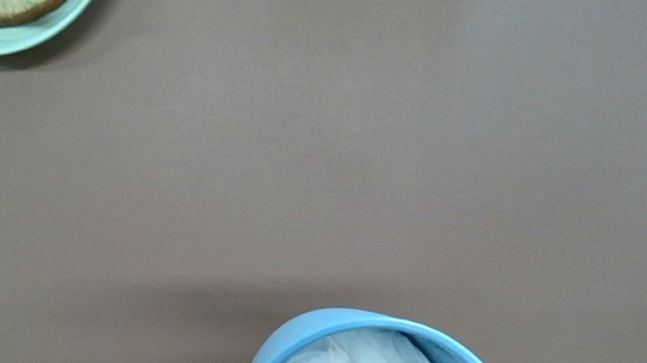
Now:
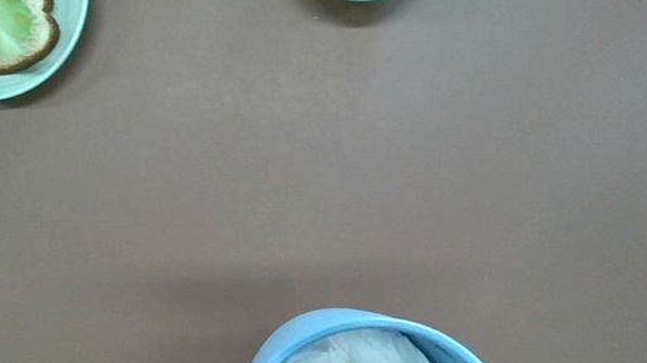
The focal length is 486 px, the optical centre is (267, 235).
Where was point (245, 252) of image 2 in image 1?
[298, 257]
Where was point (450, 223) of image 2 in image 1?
[553, 228]
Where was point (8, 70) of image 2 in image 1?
[12, 20]
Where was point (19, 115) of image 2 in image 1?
[23, 79]
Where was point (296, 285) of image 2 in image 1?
[360, 299]
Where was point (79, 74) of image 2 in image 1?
[100, 29]
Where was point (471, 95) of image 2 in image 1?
[585, 70]
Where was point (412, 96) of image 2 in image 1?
[513, 69]
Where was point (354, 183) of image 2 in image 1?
[436, 175]
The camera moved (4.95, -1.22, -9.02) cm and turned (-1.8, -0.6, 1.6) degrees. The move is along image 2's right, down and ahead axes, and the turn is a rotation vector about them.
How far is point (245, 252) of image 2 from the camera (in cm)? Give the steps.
In image 1: (298, 257)
Lens distortion: small
Without the rotation = (298, 257) rotated by (1.8, 0.6, -1.6) degrees = (303, 241)
Disparity in x = 303 - 245 = 58 px
Pixels from centre = 303 - 267 = 36 px
Depth = (focal length · move right - pixels from centre · move ahead) / disparity = (486 · 4.95 - 36 · (-9.02)) / 58 = (2405.7 - (-324.72)) / 58 = 2730.42 / 58 = 47.1 cm
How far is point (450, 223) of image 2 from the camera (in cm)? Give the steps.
In image 1: (553, 228)
Lens distortion: small
Without the rotation = (553, 228) rotated by (1.8, 0.6, -1.6) degrees = (560, 205)
Disparity in x = 560 - 450 = 110 px
Pixels from centre = 560 - 267 = 293 px
Depth = (focal length · move right - pixels from centre · move ahead) / disparity = (486 · 4.95 - 293 · (-9.02)) / 110 = (2405.7 - (-2642.86)) / 110 = 5048.56 / 110 = 45.9 cm
